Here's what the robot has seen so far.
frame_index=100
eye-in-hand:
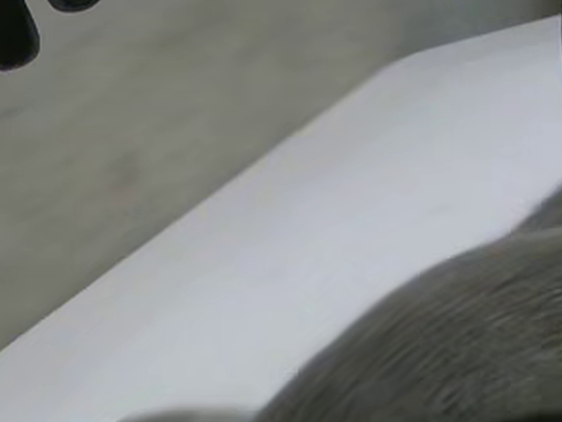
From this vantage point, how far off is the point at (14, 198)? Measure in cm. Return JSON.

{"value_cm": 65.2}

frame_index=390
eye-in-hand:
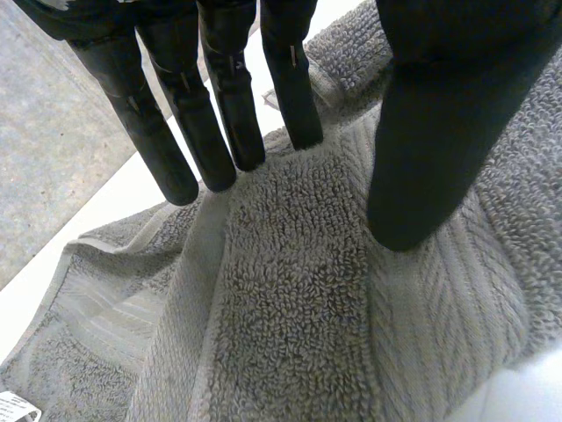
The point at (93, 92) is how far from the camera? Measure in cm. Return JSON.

{"value_cm": 51.0}

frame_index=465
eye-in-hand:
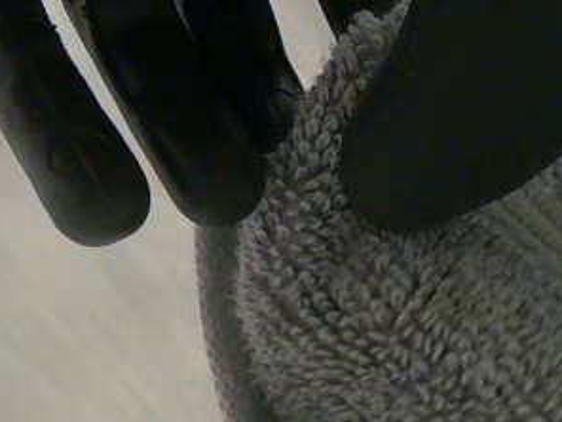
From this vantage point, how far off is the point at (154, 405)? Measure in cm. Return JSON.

{"value_cm": 54.5}

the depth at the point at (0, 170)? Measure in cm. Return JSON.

{"value_cm": 52.4}

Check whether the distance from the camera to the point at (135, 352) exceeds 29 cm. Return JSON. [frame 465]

{"value": true}

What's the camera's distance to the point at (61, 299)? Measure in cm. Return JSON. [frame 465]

{"value_cm": 53.2}

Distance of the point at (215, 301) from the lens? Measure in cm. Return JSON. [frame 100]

{"value_cm": 52.5}

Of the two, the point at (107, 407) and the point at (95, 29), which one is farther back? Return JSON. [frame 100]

{"value": "point at (95, 29)"}

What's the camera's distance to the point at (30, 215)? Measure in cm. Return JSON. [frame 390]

{"value_cm": 46.5}

